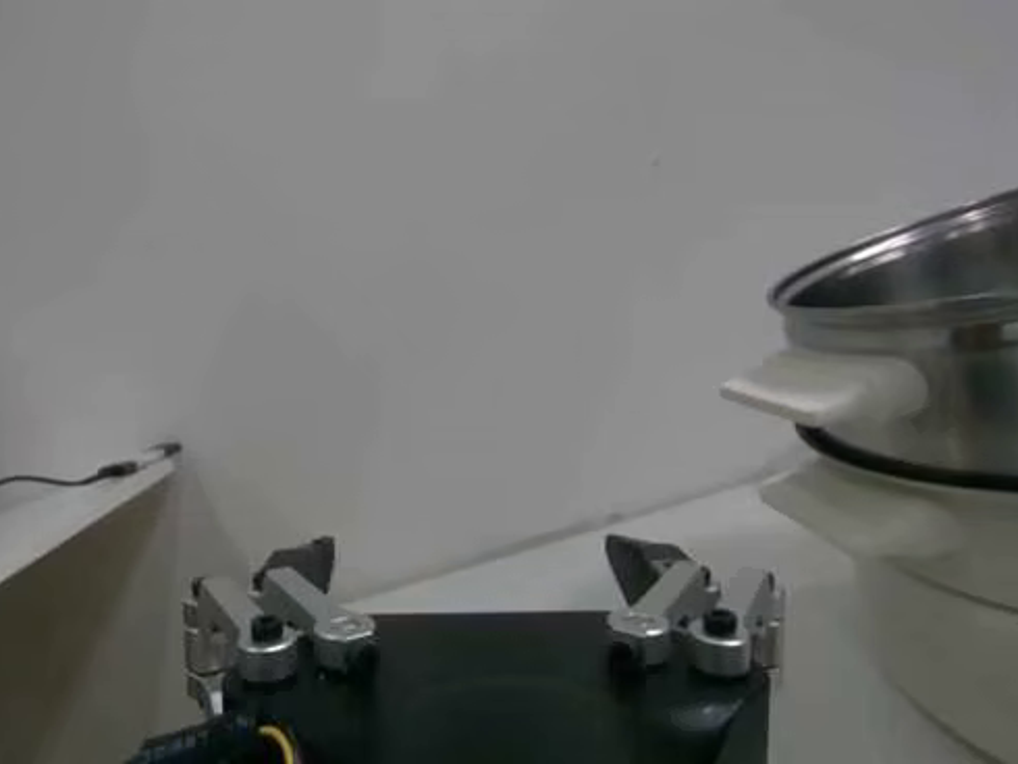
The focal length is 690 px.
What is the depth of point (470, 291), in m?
0.660
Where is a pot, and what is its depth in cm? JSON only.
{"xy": [935, 366], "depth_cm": 24.3}
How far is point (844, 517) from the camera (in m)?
0.285
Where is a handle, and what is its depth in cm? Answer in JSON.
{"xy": [819, 389], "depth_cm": 26.9}
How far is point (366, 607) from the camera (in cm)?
68.7
